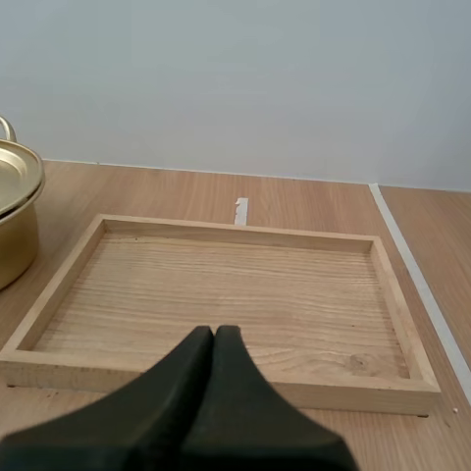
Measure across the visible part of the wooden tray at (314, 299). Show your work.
True size ≈ 26.0 cm
Opposite edges: (38, 298), (414, 327)
Apparent size = √((414 − 38)² + (327 − 298)²) = 377 px
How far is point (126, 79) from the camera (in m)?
0.42
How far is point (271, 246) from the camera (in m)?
0.35
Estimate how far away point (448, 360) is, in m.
0.27
